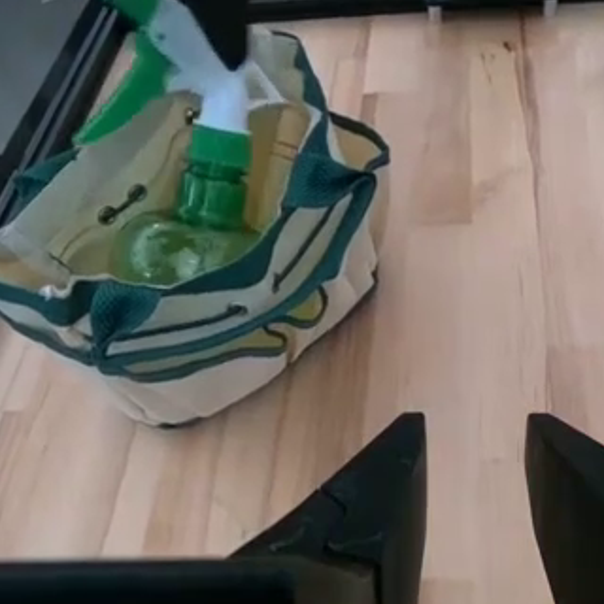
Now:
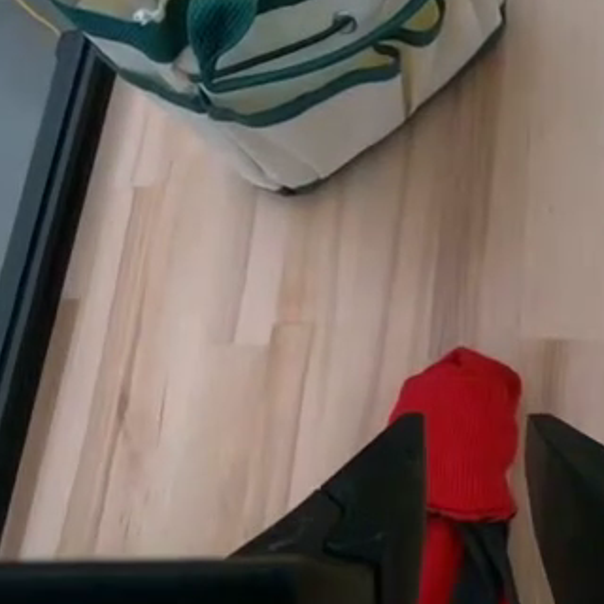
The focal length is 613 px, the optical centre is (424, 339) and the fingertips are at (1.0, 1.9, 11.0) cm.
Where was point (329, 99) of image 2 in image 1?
[217, 365]
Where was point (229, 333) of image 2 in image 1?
[99, 537]
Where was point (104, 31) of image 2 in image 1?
[4, 295]
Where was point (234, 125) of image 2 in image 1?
[122, 379]
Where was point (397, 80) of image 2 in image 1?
[282, 355]
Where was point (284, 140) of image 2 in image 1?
[168, 392]
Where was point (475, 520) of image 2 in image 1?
out of view
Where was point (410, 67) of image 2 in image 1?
[294, 337]
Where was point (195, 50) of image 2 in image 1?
[93, 323]
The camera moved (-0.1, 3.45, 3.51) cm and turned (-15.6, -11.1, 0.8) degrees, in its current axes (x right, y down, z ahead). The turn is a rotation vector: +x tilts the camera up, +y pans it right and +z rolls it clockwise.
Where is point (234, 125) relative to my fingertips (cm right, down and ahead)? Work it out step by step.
Same point in image 1: (122, 379)
Lens distortion: small
Corrected for the turn = (122, 379) rotated by (15.6, 11.1, -0.8) degrees = (254, 216)
Disparity in y = 216 − 125 = 91 px
Pixels from centre = 216 − 339 = -123 px
Depth = (focal length × move down − pixels from centre × move ahead) ÷ disparity = (613 × 3.45 − (-123) × 3.51) ÷ 91 = (2114.85 − (-431.73)) ÷ 91 = 2546.58 ÷ 91 = 28.0 cm
Right of the camera = (x − centre x) × depth ÷ focal length = (234 − 424) × 28.0 ÷ 613 = -8.7 cm
Down from the camera = (y − centre y) × depth ÷ focal length = (125 − 339) × 28.0 ÷ 613 = -9.8 cm
Offset = (right, down, depth) − fingertips = (-8.7, -9.8, 28.0) − (1.0, 1.9, 11.0) = (-9.7, -11.7, 17.0) cm
If I closed now, would that point be between the fingertips? no
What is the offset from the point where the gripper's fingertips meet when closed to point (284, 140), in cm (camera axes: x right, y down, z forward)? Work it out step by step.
Same point in image 1: (168, 392)
Lens distortion: small
Corrected for the turn = (168, 392) rotated by (15.6, 11.1, -0.8) degrees = (296, 228)
Disparity in y = 228 − 140 = 88 px
Pixels from centre = 228 − 339 = -111 px
Depth = (focal length × move down − pixels from centre × move ahead) ÷ disparity = (613 × 3.45 − (-111) × 3.51) ÷ 88 = (2114.85 − (-389.61)) ÷ 88 = 2504.46 ÷ 88 = 28.5 cm
Right of the camera = (x − centre x) × depth ÷ focal length = (284 − 424) × 28.5 ÷ 613 = -6.5 cm
Down from the camera = (y − centre y) × depth ÷ focal length = (140 − 339) × 28.5 ÷ 613 = -9.3 cm
Offset = (right, down, depth) − fingertips = (-6.5, -9.3, 28.5) − (1.0, 1.9, 11.0) = (-7.5, -11.2, 17.5) cm
If I closed now, would that point be between the fingertips? no
